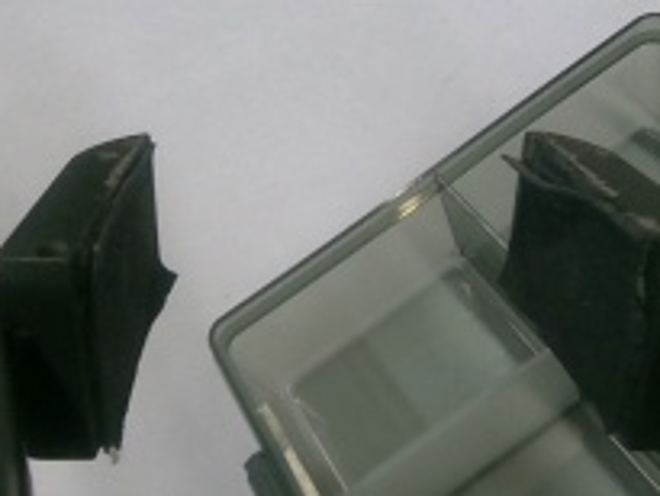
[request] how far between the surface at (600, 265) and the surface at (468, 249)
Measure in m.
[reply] approx. 0.098 m
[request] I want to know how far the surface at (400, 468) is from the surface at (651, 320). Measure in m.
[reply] approx. 0.072 m
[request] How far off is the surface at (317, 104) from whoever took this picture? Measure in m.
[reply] approx. 0.241 m
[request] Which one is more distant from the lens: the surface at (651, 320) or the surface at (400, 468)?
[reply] the surface at (400, 468)
